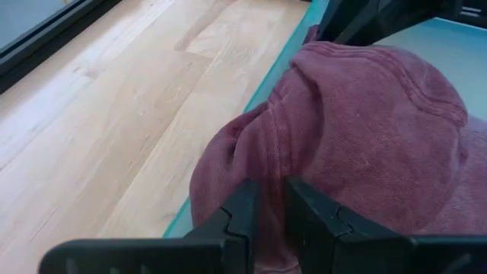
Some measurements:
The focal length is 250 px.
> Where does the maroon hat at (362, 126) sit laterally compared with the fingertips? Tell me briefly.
Should be 4.4 cm right.
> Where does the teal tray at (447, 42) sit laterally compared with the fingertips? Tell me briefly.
Should be 19.8 cm right.
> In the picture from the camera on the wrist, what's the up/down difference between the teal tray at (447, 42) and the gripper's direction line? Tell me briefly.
Shift 6.4 cm up to line up.
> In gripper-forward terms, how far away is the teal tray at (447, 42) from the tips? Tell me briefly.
About 17.6 cm, forward only.
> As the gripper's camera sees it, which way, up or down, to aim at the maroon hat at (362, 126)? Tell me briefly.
Looks like up.
